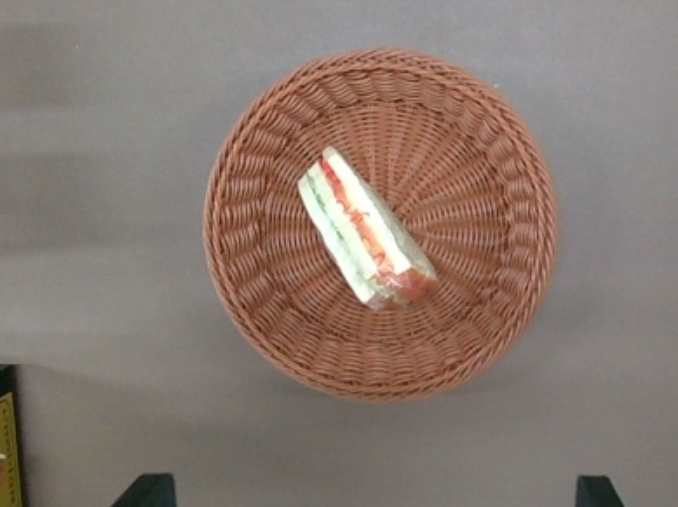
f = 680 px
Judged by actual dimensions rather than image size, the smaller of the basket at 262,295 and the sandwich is the sandwich.
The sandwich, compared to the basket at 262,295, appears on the right side in the image.
